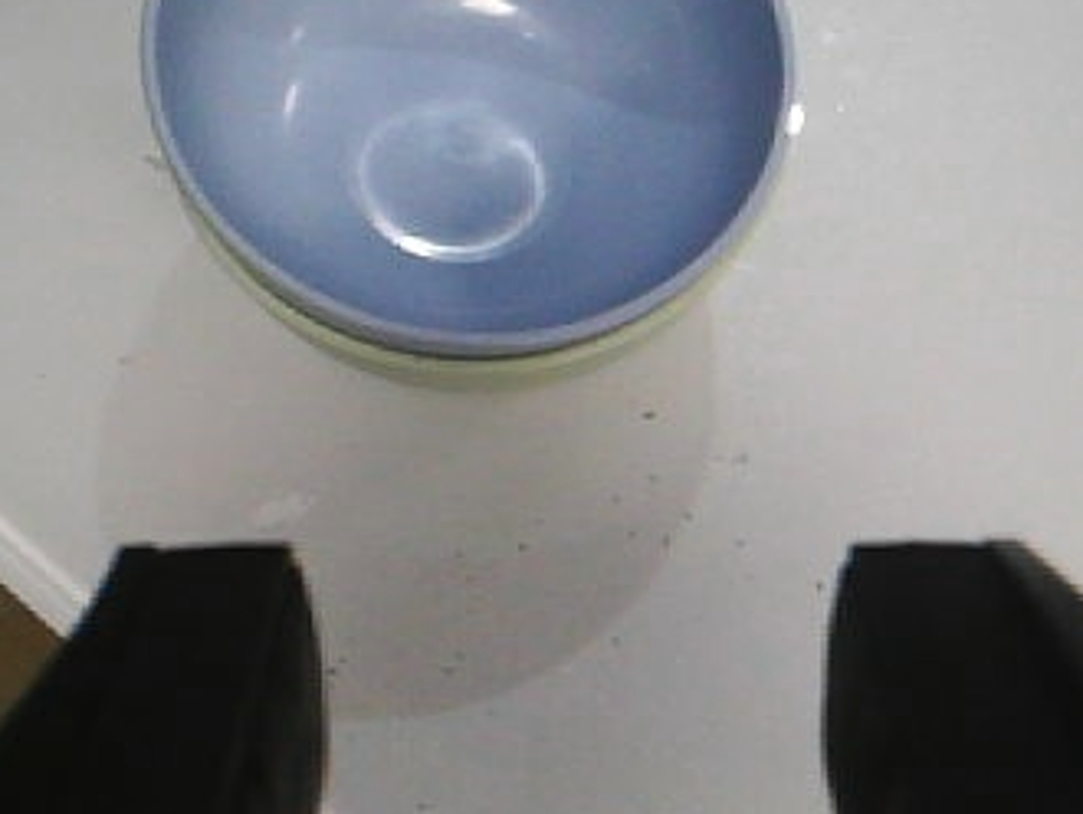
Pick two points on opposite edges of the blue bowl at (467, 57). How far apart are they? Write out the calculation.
Real span ≈ 13.2 cm
Opposite edges: (146, 70), (789, 70)
Span in pixels = 789 − 146 = 643 px
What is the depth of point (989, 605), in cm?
10.5
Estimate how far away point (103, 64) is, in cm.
41.3
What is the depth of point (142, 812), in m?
0.086
